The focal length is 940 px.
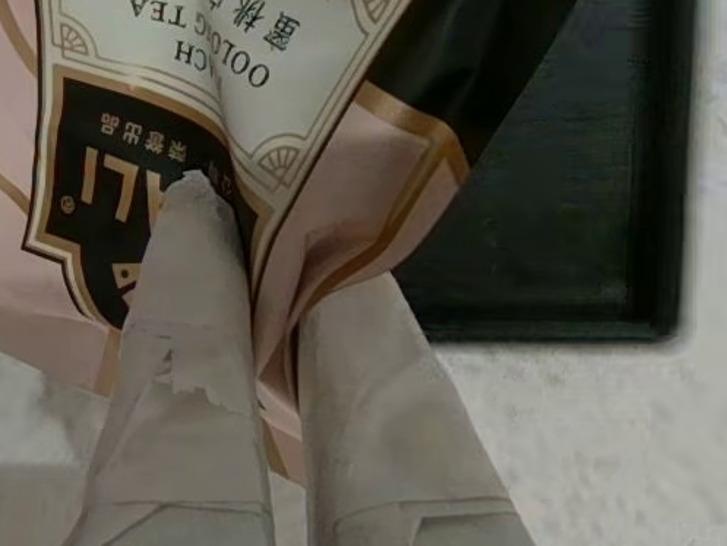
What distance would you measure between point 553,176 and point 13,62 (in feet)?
0.33

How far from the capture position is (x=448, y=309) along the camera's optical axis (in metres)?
0.19

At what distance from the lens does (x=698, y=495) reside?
0.19 meters

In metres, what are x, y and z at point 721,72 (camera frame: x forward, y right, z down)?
(0.173, 0.059, -0.033)

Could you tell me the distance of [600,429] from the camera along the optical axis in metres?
0.19

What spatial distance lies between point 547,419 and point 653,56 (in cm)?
6.9

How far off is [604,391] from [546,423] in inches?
0.49

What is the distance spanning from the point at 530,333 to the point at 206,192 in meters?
0.09

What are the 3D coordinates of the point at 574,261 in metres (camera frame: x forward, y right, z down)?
(0.182, 0.037, -0.002)

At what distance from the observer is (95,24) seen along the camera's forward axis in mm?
112

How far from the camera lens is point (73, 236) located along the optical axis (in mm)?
126

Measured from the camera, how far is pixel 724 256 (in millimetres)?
181

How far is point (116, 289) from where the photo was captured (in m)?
0.13

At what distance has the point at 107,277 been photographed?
127mm

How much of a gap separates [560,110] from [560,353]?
0.151 ft

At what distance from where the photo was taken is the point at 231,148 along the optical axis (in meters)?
0.11

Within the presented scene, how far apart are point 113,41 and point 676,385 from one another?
4.93 inches

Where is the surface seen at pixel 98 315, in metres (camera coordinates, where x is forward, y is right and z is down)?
(0.129, -0.037, 0.006)
